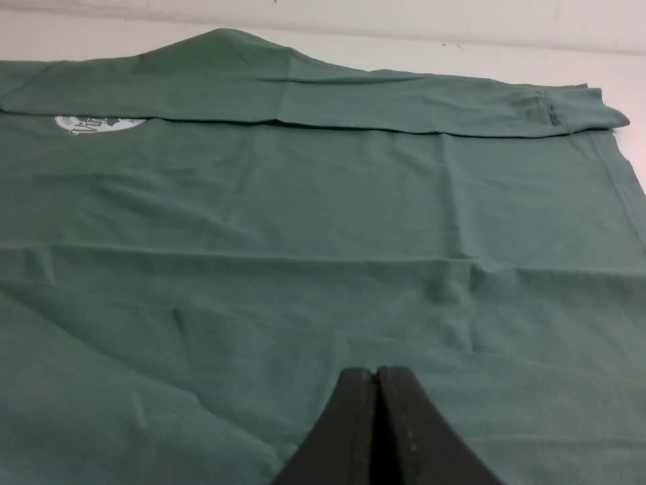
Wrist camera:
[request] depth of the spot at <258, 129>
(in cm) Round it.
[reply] 54 cm
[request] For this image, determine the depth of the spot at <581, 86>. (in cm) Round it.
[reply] 63 cm
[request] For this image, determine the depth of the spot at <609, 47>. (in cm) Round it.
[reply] 73 cm
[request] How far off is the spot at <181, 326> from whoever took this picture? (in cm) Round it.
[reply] 34 cm
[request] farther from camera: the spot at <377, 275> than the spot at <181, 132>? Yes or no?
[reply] no
